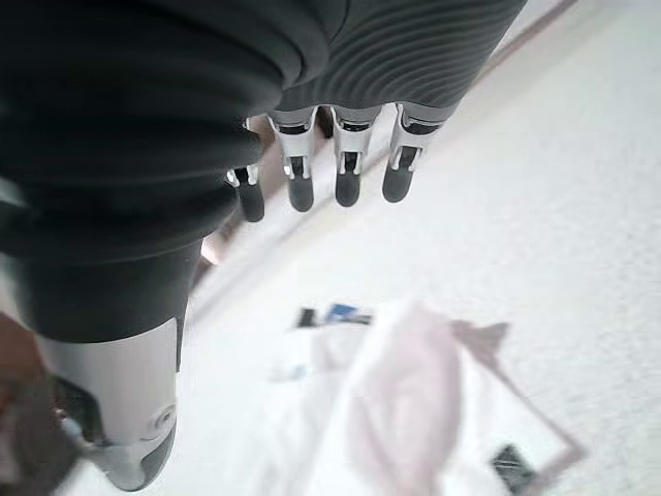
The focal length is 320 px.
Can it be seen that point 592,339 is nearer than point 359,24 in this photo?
No

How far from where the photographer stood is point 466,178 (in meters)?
0.375

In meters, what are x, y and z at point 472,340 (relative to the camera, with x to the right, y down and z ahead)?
(0.121, 0.059, 0.251)

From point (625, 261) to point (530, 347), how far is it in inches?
3.57

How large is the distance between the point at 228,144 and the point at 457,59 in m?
0.059

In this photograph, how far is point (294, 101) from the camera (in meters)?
0.093

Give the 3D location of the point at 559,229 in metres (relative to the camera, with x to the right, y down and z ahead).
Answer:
(0.202, -0.028, 0.271)

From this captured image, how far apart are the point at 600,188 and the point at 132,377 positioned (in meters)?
0.355

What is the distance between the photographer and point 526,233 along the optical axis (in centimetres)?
28.5

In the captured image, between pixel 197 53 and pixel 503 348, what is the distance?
0.260m

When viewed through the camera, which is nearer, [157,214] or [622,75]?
[157,214]

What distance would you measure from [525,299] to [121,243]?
27.7 centimetres

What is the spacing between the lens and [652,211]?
0.238m

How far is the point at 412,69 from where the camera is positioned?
80 millimetres

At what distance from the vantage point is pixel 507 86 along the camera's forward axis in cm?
44.8

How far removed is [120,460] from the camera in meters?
0.075

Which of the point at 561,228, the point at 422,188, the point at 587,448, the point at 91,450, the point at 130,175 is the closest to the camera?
the point at 130,175

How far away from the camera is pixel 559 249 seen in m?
0.261

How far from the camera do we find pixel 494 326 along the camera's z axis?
250mm

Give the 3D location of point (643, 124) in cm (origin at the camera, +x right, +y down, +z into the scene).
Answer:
(29.4, -12.4, 28.6)

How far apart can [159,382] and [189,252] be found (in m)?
0.031

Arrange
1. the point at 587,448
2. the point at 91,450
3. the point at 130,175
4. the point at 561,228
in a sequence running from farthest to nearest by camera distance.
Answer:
the point at 561,228, the point at 587,448, the point at 91,450, the point at 130,175

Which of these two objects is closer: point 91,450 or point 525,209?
point 91,450
